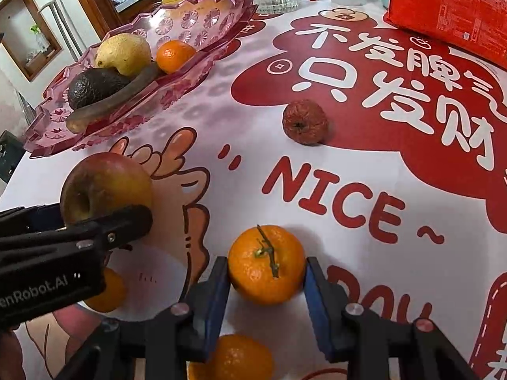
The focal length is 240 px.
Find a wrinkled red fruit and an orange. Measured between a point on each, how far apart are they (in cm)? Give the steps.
Wrinkled red fruit: at (305, 123), depth: about 15.2 cm
Orange: at (266, 257), depth: about 10.5 cm
Difference across the image: about 8.0 cm
Depth difference = 15.2 - 10.5 = 4.7 cm
Straight-line distance = sqrt(difference across the image^2 + depth difference^2) = sqrt(8.0^2 + 4.7^2) = 9.3 cm
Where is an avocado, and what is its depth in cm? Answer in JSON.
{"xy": [93, 84], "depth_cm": 18.2}
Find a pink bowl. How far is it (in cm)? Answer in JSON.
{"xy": [207, 22], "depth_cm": 22.9}
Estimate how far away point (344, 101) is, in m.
0.185
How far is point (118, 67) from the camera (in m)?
0.204
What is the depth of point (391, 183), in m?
0.146
